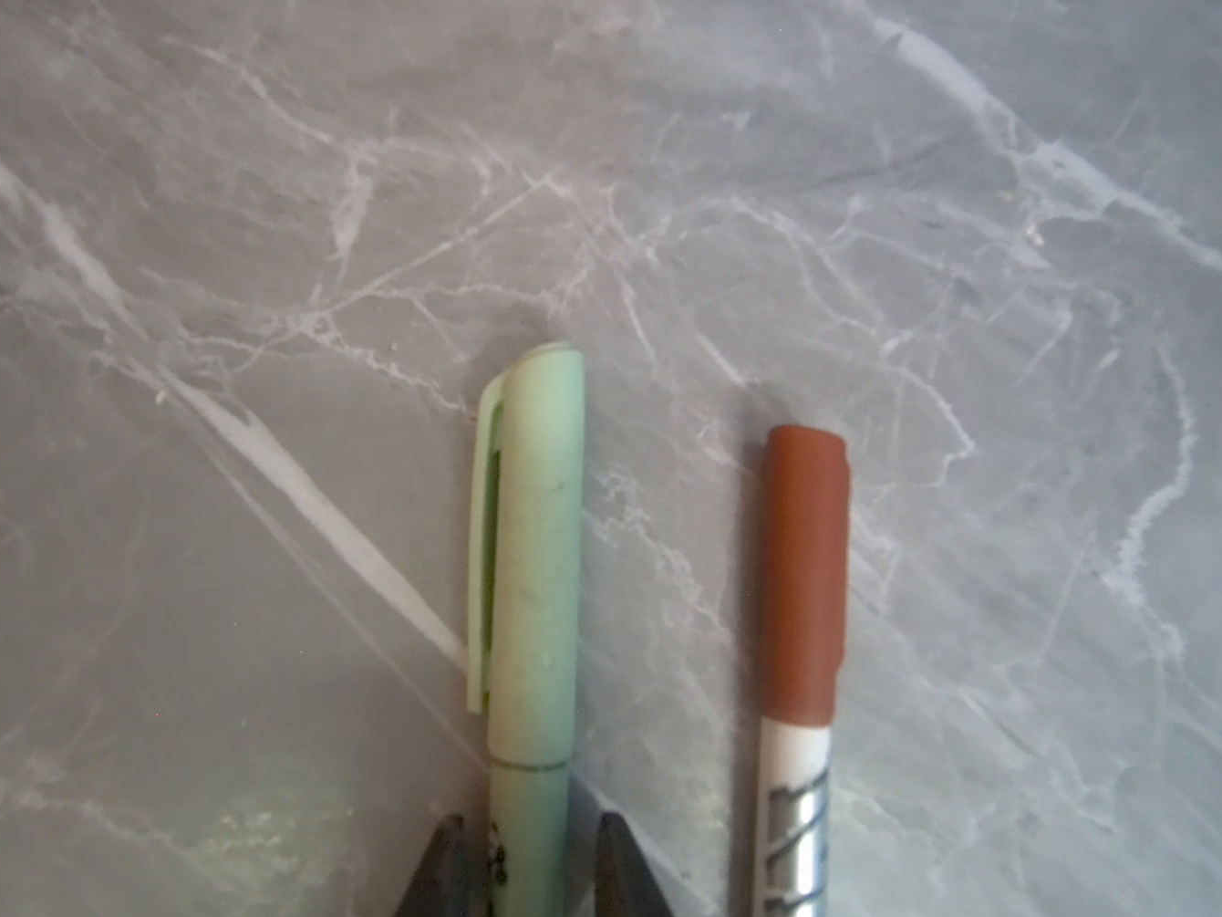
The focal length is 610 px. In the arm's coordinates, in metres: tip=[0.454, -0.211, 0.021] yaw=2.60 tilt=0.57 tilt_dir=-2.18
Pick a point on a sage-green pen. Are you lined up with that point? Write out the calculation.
Sage-green pen: pixel (524, 911)
Where the gripper would land: (537, 848)
Gap right in the image ≈ -0.002 m
Gap up in the image ≈ -0.005 m
Image right, in the arm's axes = (cos(yaw), sin(yaw)) = (cos(2.60), sin(2.60)) = (-0.857, 0.516)
Image up, in the arm's axes = (-sin(yaw), cos(yaw)) = (-0.516, -0.857)
Move = gap right × image right + gap up × image up = -0.002 × (-0.857, 0.516) + (-0.005) × (-0.516, -0.857) = (0.004, 0.003) m
Target = tip + move = (0.454, -0.211) + (0.004, 0.003) = (0.458, -0.208) m
Length of the move = √(0.004² + 0.003²) = 0.005 m
Lined up (within 0.02 m)? 0.005 < 0.02, so yes
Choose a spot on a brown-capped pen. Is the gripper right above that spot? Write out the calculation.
Brown-capped pen: pixel (802, 581)
Where the gripper would land: (537, 848)
Gap right in the image ≈ 0.040 m
Gap up in the image ≈ 0.039 m
Image right, in the arm's axes = (cos(yaw), sin(yaw)) = (cos(2.60), sin(2.60)) = (-0.857, 0.516)
Image up, in the arm's axes = (-sin(yaw), cos(yaw)) = (-0.516, -0.857)
Move = gap right × image right + gap up × image up = 0.040 × (-0.857, 0.516) + 0.039 × (-0.516, -0.857) = (-0.054, -0.013) m
Target = tip + move = (0.454, -0.211) + (-0.054, -0.013) = (0.400, -0.224) m
Length of the move = √((-0.054)² + (-0.013)²) = 0.056 m
Lined up (within 0.02 m)? 0.056 ≥ 0.02, so no
